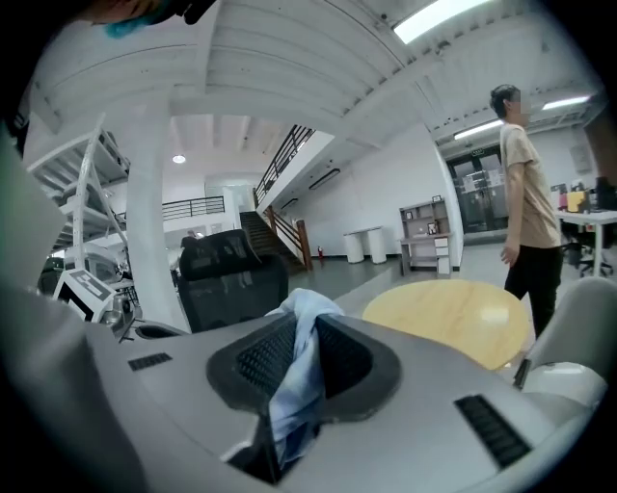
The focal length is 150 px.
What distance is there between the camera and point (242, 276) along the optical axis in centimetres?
53.0

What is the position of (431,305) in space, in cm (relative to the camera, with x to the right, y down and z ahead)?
(45.6, 23.4, 43.1)

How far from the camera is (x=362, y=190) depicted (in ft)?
10.668

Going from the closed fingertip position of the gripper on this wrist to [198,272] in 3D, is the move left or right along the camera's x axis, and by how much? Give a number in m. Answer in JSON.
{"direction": "left", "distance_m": 0.445}

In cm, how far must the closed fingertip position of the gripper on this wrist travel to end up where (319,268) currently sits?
356.7

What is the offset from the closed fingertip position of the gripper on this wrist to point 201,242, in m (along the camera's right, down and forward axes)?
(-0.433, -0.060, 0.397)

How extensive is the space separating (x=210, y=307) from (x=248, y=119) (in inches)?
271.70

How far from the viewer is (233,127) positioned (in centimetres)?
476.8

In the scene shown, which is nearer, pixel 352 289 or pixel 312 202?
pixel 352 289

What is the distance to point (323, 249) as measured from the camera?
16.330 feet

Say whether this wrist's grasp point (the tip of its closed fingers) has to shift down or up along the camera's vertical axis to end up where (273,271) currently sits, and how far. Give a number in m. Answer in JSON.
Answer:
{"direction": "down", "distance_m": 0.051}

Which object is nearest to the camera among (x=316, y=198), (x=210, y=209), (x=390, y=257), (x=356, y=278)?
(x=356, y=278)

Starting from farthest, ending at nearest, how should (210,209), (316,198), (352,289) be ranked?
(210,209)
(316,198)
(352,289)

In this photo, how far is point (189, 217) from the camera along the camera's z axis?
5298 mm

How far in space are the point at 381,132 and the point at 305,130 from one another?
181.1 cm

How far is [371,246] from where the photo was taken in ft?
9.324

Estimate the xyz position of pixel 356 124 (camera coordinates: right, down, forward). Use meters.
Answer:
(0.695, -1.821, 1.795)

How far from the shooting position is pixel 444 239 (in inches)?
67.91

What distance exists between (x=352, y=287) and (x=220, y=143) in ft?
26.538

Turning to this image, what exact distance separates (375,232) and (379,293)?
1.217 meters

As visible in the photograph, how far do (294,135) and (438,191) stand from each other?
345.5 cm

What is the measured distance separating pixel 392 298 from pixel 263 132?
25.519 feet

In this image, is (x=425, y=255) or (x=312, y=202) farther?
(x=312, y=202)

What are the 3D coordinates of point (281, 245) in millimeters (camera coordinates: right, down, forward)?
(-951, 35, 4619)

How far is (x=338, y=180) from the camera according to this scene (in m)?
3.797

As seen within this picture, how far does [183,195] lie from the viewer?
5090 mm

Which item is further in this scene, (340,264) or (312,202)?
(312,202)
